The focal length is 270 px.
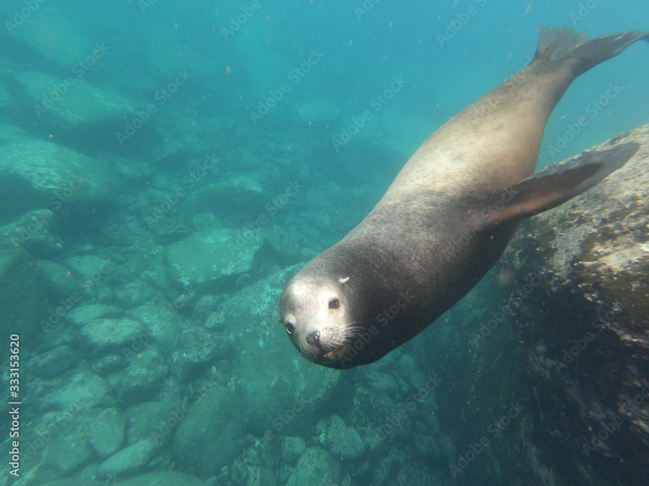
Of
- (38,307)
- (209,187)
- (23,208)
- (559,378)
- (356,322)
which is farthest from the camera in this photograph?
(209,187)

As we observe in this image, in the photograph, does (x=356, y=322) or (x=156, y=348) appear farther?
(x=156, y=348)

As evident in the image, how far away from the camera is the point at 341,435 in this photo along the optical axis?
6.17 metres

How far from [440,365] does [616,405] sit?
15.0 ft

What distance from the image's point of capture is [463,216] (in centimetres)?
268

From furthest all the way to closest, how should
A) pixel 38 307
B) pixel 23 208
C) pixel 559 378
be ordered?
pixel 23 208 > pixel 38 307 > pixel 559 378

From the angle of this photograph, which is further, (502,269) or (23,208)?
(23,208)

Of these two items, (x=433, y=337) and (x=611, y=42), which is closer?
(x=611, y=42)

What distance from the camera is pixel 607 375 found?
2230mm

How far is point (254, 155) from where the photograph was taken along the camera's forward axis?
60.0 feet

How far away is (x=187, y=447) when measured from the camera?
20.4 feet

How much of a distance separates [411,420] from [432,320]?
18.1 ft

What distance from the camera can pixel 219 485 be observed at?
5969mm

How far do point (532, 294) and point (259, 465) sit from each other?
6524 mm

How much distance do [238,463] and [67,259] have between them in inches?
327

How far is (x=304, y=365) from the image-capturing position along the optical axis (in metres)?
6.84

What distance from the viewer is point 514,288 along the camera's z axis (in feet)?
11.7

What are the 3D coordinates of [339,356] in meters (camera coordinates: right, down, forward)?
(0.10, 0.73, 1.77)

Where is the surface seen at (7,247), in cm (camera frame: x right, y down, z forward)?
(-821, 13, 711)

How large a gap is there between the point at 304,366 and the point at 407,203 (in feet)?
17.8

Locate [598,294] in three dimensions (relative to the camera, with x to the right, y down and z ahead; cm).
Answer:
(231, 43, 231)

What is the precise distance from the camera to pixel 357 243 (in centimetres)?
243

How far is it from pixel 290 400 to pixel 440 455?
349cm
